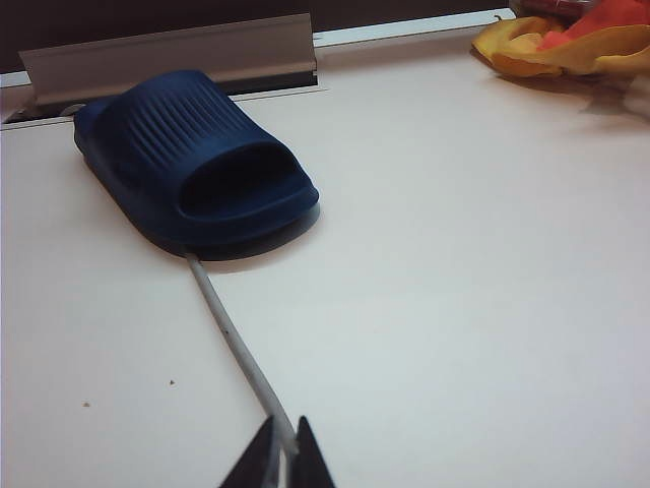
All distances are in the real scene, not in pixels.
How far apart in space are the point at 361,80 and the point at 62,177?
0.32 metres

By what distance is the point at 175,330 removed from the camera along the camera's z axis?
0.26m

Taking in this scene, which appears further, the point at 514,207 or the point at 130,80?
the point at 130,80

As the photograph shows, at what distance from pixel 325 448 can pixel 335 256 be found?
0.413 feet

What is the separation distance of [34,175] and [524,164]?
0.43 m

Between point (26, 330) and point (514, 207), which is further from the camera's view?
point (514, 207)

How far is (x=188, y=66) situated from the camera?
596 mm

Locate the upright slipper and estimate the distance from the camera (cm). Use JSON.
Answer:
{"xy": [198, 157], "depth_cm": 30.8}

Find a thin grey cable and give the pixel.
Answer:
(235,341)

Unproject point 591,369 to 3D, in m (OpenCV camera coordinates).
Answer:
(0.122, 0.059, 0.217)

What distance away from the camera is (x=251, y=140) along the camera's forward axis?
0.33m

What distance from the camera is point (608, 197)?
312 mm

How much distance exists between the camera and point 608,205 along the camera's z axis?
30.6cm

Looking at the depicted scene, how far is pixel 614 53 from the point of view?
0.38 meters

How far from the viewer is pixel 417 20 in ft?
2.02

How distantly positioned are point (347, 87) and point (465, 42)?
0.604 ft

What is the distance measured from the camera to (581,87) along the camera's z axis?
447 mm

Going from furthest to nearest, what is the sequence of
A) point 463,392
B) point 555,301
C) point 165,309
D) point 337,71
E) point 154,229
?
point 337,71, point 154,229, point 165,309, point 555,301, point 463,392

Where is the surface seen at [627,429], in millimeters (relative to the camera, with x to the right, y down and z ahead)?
(124, 78, 193)

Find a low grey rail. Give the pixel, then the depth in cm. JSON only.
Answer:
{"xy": [173, 50], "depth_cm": 58.4}
